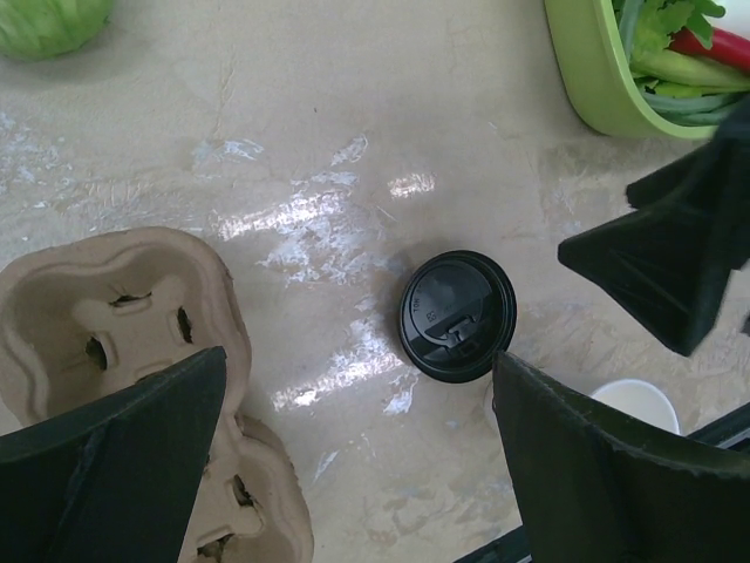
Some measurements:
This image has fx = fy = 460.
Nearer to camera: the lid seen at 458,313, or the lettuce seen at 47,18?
the lettuce
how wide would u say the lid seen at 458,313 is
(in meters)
around 0.088 m
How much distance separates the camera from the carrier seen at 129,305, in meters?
around 0.248 m
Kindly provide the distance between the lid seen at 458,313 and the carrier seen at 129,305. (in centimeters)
around 21.7 cm
